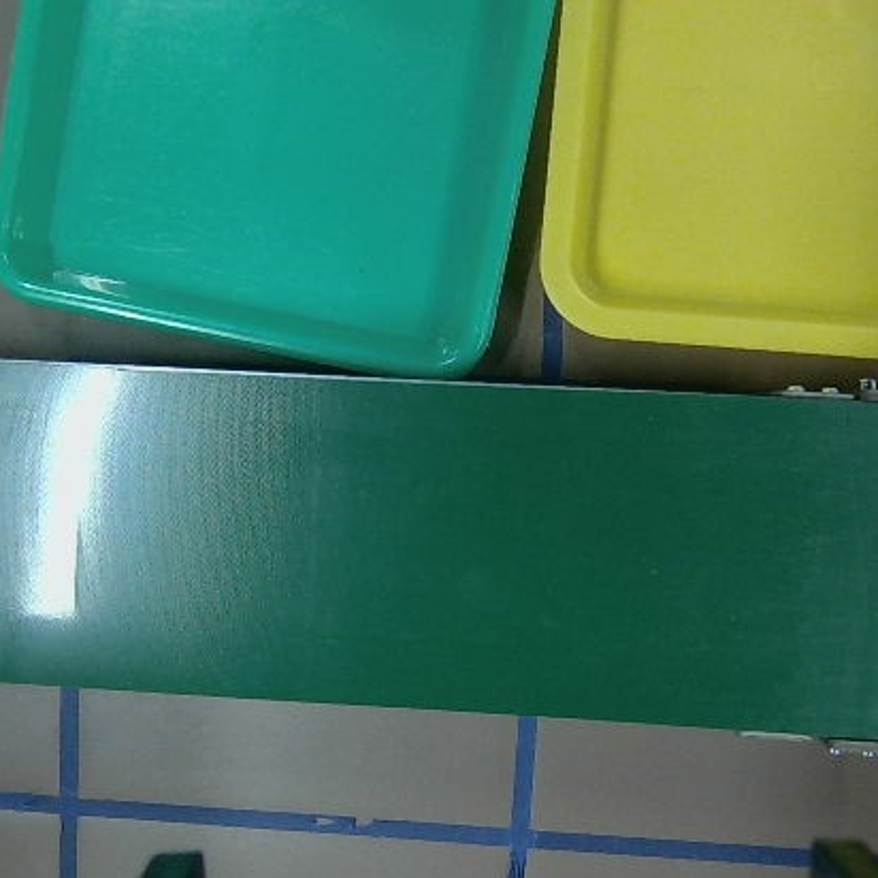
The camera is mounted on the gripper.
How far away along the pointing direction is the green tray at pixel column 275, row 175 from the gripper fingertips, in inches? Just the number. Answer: 14.2
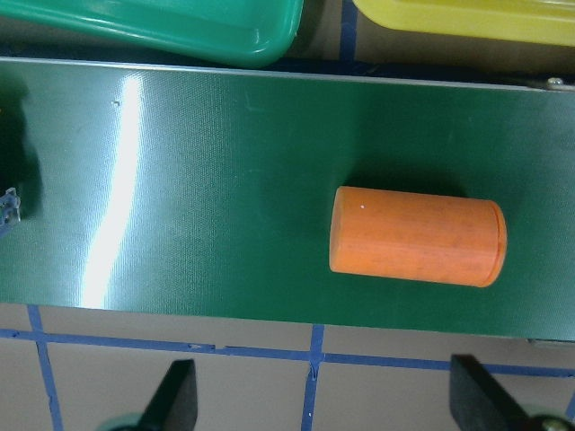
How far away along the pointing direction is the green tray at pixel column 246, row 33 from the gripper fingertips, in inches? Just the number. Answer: 4.6
